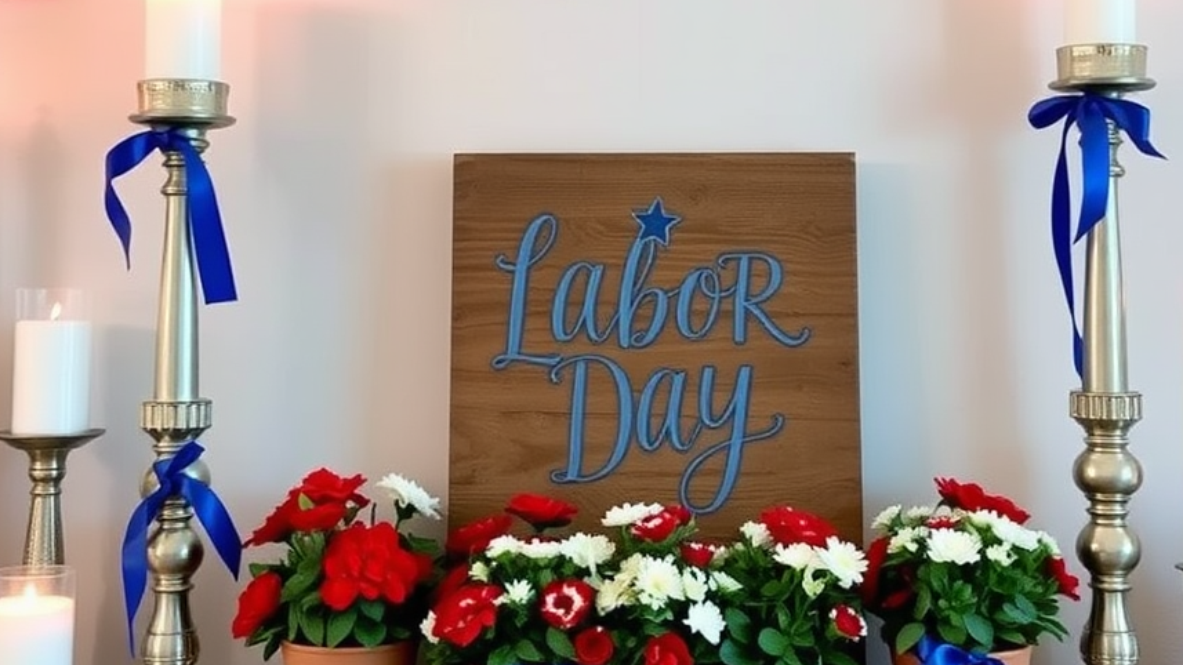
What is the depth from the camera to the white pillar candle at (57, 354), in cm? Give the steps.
Edge pixels: (55, 288), (51, 437)
Real span across the line of sight: about 11.5 cm
Span in pixels = sqrt((55 - 51)^2 + (437 - 288)^2) = 149 px
Focal length: about 1460 px
Distance from the camera = focal length * real span / span in pixels = 1460 * 11.5 / 149 = 112.7 cm
